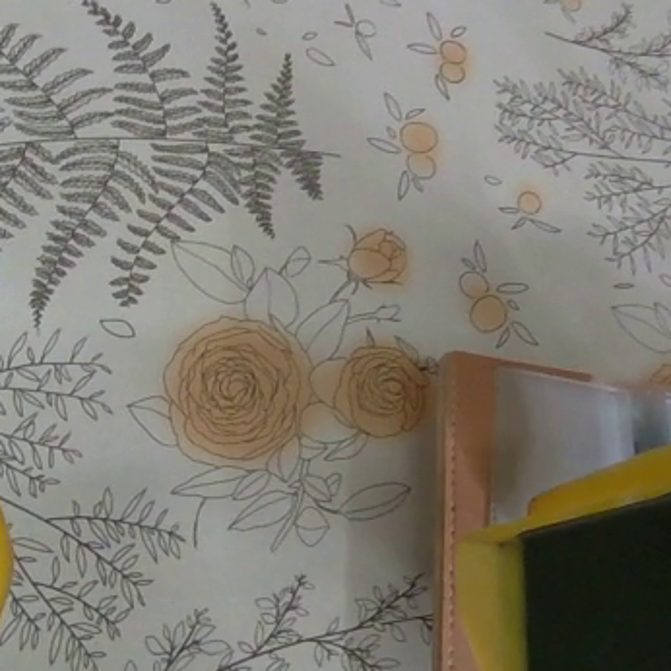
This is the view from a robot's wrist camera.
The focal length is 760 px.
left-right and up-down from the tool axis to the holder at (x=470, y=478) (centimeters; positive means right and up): +2.6, -7.7
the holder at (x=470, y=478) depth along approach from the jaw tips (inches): 3.6
